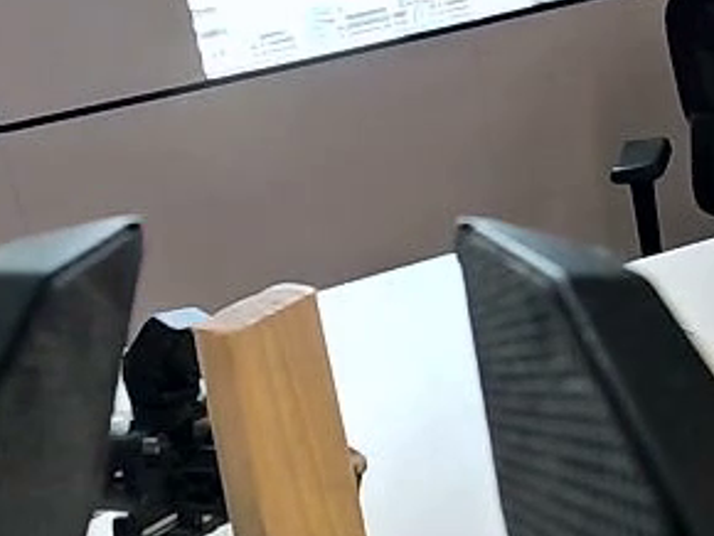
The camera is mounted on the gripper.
which one closer to camera, the spot at (432,429) or the spot at (633,507)?

the spot at (633,507)

Depth to the spot at (390,480), please. (in centimeters) Round it.

54 cm

Is it the spot at (505,436) or the spot at (412,372) that's closer to the camera?

the spot at (505,436)

